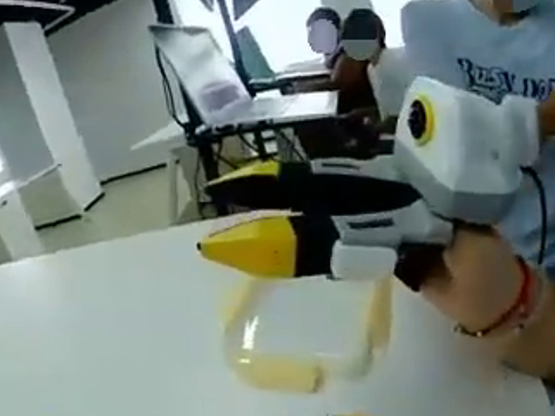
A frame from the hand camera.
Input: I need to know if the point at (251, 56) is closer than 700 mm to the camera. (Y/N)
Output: N
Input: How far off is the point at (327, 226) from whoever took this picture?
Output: 188 mm
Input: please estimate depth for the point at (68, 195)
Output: 3703 mm
